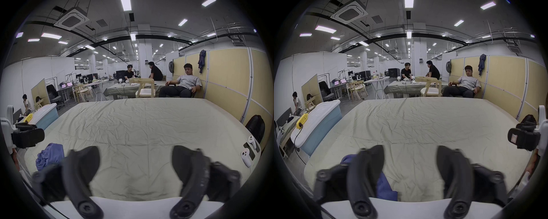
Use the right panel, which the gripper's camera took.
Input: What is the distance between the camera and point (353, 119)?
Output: approx. 58.5 cm
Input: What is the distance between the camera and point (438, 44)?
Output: approx. 562.8 cm
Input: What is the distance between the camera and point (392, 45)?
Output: approx. 589.7 cm
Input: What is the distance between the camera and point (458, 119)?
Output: approx. 56.4 cm
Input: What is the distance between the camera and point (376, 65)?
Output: approx. 636.1 cm
